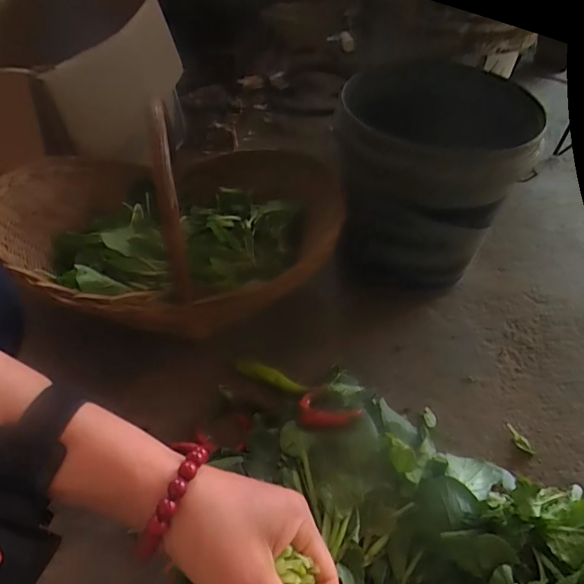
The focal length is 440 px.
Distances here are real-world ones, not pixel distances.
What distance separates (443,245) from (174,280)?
365 mm

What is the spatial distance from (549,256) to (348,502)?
574 mm

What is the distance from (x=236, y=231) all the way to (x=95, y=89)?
0.309 m

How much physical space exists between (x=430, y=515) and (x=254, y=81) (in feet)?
3.363

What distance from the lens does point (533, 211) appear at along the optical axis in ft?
2.756

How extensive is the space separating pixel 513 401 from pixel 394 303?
20.9 cm

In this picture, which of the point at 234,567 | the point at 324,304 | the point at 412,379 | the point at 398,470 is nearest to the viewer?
the point at 234,567

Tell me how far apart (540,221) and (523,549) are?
24.35 inches

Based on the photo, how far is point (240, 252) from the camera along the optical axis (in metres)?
0.587

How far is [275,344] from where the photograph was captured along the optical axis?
679mm

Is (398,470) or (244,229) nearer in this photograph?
(398,470)

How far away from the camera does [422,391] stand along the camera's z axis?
580 mm

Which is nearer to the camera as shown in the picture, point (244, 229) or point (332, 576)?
point (332, 576)

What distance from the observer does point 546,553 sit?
1.259ft

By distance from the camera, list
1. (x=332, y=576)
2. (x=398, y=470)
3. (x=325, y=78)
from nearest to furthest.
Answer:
(x=332, y=576) → (x=398, y=470) → (x=325, y=78)

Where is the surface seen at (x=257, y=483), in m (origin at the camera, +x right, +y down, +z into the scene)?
(-0.020, 0.108, 0.247)

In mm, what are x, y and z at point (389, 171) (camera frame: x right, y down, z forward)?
(116, -143, 519)

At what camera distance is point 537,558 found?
1.269ft

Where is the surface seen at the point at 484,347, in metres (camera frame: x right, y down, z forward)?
(0.278, 0.080, 0.631)

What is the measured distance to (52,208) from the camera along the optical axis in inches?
25.69

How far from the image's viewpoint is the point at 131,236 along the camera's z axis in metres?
0.593

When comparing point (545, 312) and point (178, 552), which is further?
point (545, 312)

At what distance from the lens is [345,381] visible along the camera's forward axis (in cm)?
57.8
